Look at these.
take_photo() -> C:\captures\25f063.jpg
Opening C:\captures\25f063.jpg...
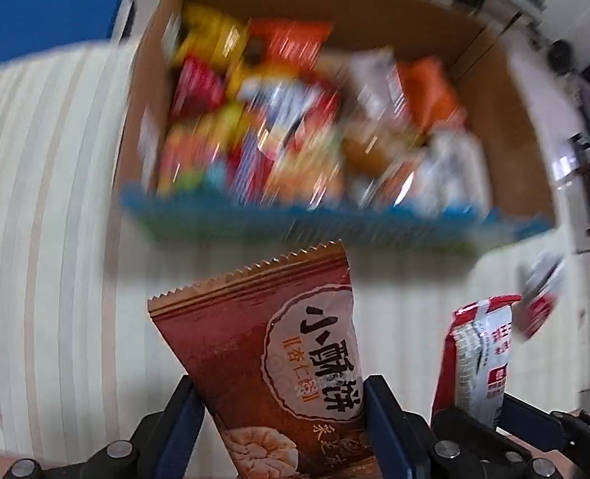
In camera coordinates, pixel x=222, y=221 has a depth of 22.5 cm.
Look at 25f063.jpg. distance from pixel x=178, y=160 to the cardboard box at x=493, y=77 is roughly 32.4 cm
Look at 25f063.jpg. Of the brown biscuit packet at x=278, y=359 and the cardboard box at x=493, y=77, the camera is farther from the cardboard box.
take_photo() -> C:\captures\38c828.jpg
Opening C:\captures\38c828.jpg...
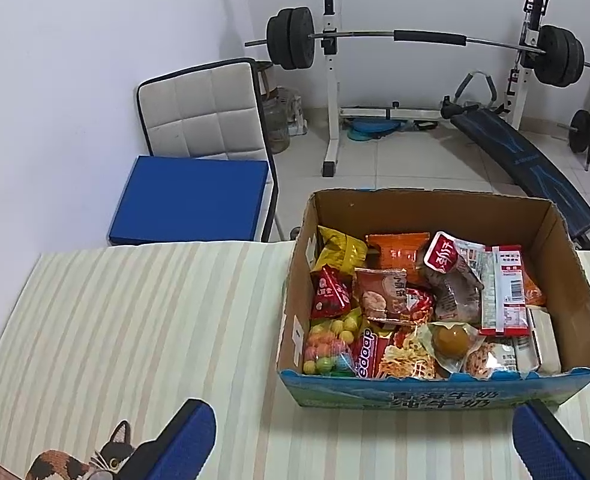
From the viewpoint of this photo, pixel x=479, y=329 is 38.1 cm away.
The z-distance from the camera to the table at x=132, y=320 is 53.1 cm.
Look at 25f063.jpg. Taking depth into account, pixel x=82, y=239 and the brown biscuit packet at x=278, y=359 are 23.3 cm apart.
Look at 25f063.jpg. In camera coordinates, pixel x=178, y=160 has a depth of 24.2 cm.
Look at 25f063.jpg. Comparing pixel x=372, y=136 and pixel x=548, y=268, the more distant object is pixel x=548, y=268.
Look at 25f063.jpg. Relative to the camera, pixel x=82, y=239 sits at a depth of 24.9 cm.
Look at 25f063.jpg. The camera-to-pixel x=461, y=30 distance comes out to 27.7 cm.
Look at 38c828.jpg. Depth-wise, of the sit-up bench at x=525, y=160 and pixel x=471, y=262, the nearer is pixel x=471, y=262.
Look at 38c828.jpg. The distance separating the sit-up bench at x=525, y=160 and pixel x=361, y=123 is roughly 93.6 cm.
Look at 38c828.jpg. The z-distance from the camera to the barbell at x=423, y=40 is 144.4 cm.
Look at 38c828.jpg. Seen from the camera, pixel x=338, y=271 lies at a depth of 45.9 cm.
